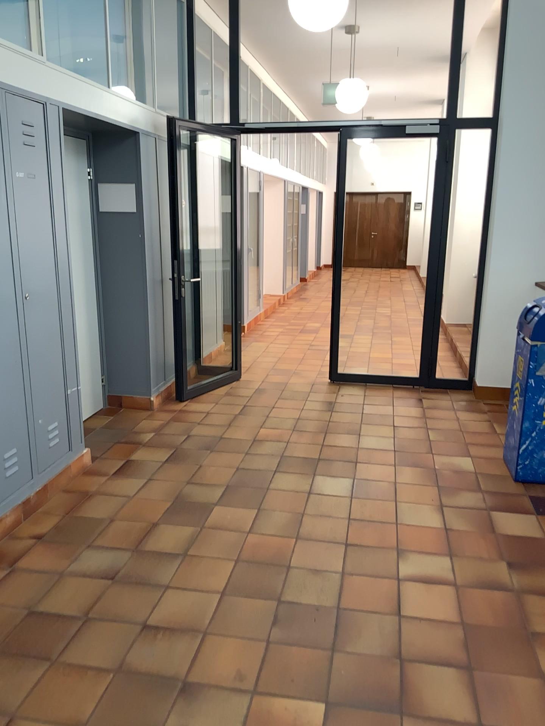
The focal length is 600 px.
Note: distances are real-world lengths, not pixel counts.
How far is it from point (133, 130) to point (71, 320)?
1.78 metres

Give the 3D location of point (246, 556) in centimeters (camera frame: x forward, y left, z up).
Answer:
(288, 12, -96)

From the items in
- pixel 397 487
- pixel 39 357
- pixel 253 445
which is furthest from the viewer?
pixel 253 445

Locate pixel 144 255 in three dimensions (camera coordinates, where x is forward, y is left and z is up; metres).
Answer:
(4.82, 1.01, 0.80)

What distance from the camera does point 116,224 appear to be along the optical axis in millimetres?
4703

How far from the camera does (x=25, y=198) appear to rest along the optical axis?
10.0 ft

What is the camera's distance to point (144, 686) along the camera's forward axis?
6.86 feet

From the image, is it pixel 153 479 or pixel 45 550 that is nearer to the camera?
pixel 45 550

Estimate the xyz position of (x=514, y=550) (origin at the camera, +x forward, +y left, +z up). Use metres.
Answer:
(2.94, -1.18, -0.95)

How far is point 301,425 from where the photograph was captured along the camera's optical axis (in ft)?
15.2

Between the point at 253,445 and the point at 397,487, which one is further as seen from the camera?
the point at 253,445

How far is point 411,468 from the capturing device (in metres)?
3.88

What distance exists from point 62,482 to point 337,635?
197 centimetres

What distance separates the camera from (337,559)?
9.39 ft

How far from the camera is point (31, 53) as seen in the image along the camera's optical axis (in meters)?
3.07

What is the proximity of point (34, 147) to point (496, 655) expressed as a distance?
3.12 m

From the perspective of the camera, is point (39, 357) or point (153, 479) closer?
point (39, 357)

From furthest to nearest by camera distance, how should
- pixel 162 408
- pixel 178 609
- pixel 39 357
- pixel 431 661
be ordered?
pixel 162 408
pixel 39 357
pixel 178 609
pixel 431 661

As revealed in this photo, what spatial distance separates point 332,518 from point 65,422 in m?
1.66

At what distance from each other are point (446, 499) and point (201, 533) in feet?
4.62

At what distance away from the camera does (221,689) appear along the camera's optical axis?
2.08 m

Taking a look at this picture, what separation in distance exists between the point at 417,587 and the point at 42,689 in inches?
60.6

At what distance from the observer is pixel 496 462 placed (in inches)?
156
